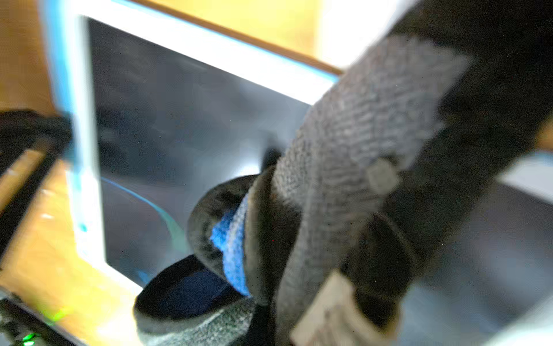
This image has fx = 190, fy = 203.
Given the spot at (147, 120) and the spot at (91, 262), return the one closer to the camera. The spot at (147, 120).
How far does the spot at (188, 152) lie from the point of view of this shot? About 9.7 centimetres.
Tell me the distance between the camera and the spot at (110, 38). About 9.2 centimetres.
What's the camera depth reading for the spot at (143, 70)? About 9.1 centimetres.
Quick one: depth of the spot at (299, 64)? About 7.1 centimetres.
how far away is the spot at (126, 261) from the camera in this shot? About 14.7 centimetres.
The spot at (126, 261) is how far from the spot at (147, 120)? About 11.2 centimetres.
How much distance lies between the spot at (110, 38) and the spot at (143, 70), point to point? About 2.2 centimetres.
